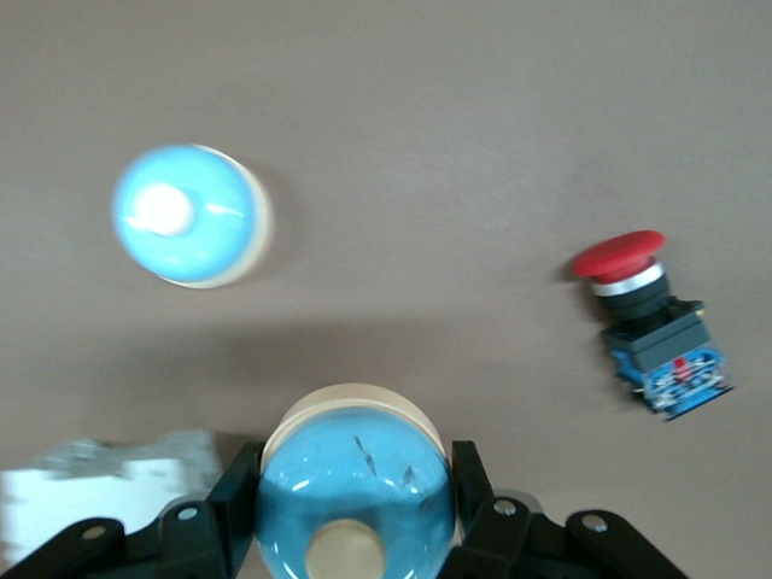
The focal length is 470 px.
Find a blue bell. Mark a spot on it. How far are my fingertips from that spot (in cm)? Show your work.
Where the fingertips would meet: pixel (357, 461), depth ~ 16.4 cm
Blue bell: pixel (355, 495), depth ~ 12.1 cm
Ahead = object depth - fingertip depth = 12.1 - 16.4 = -4.3 cm
Right of the fingertips ~ 0.2 cm
Down from the fingertips ~ -0.7 cm
Straight-line distance = sqrt(ahead**2 + right**2 + down**2) = sqrt((-4.3)**2 + 0.2**2 + (-0.7)**2) = 4.4 cm
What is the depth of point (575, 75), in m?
0.22
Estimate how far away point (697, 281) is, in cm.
22.4
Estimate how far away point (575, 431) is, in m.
0.23
